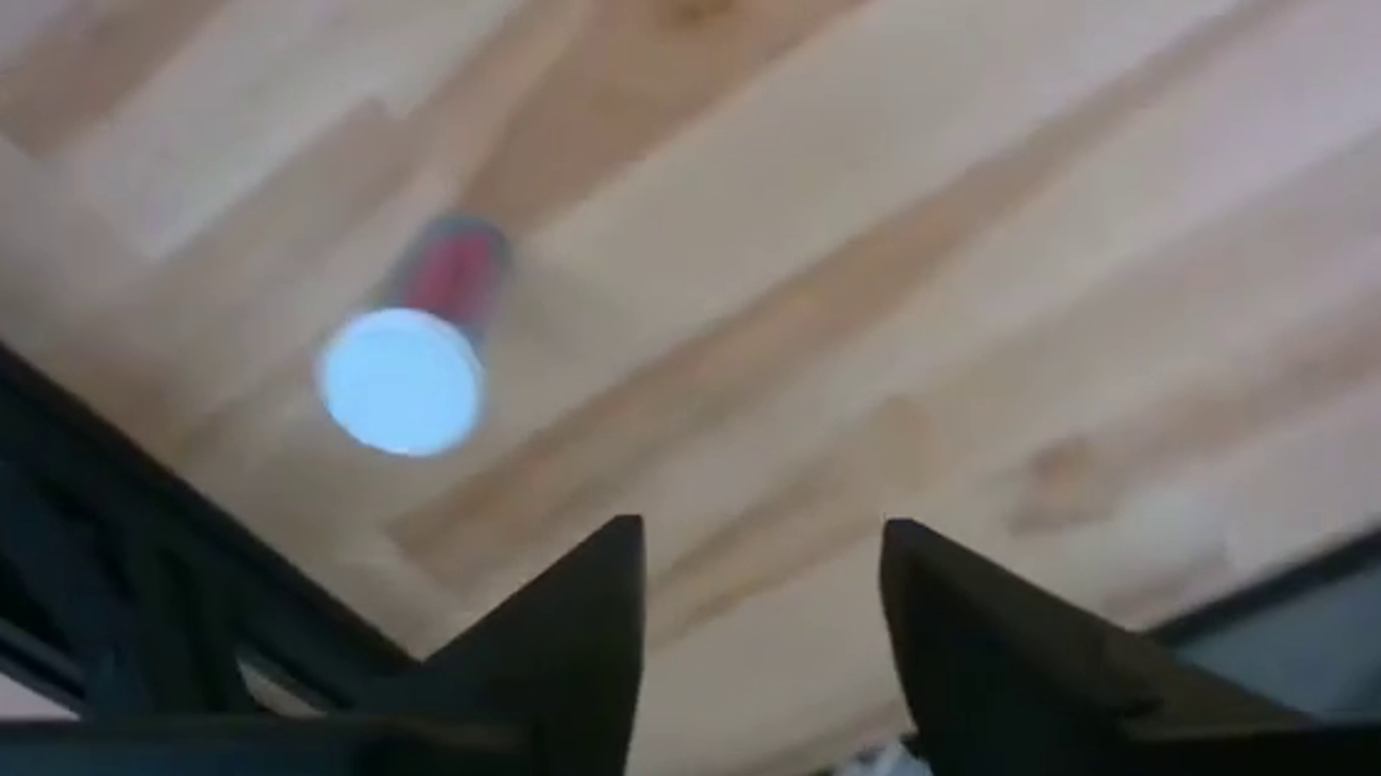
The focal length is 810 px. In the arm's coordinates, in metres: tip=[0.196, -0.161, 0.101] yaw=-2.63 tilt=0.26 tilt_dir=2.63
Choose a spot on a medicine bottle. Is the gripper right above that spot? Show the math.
Medicine bottle: pixel (409, 374)
Where the gripper would land: (672, 245)
Error right in the image: about -0.056 m
Error up in the image: about 0.000 m
Image right, in the arm's axes = (cos(yaw), sin(yaw)) = (cos(-2.63), sin(-2.63)) = (-0.872, -0.490)
Image up, in the arm's axes = (-sin(yaw), cos(yaw)) = (0.490, -0.872)
Move = error right * image right + error up * image up = -0.056 * (-0.872, -0.490) + 0.000 * (0.490, -0.872) = (0.049, 0.027) m
Goal = tip + move = (0.196, -0.161) + (0.049, 0.027) = (0.245, -0.134) m
Length of the move = sqrt(0.049^2 + 0.027^2) = 0.056 m
Lined up (within 0.02 m)? 0.056 >= 0.02, so no
